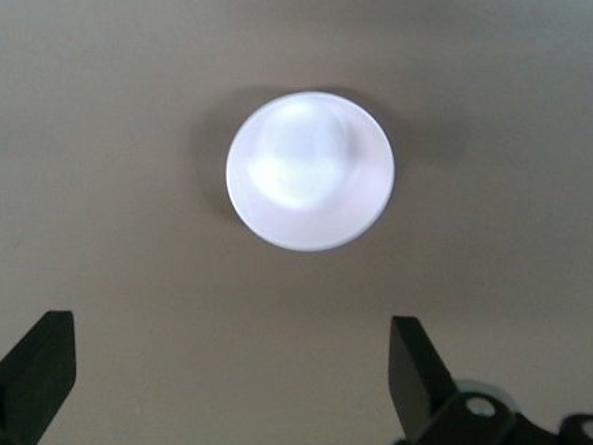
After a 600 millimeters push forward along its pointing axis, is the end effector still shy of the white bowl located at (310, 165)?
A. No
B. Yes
A. No
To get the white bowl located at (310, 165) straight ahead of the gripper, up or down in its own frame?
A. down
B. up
B. up
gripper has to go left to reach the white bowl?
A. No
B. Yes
A. No
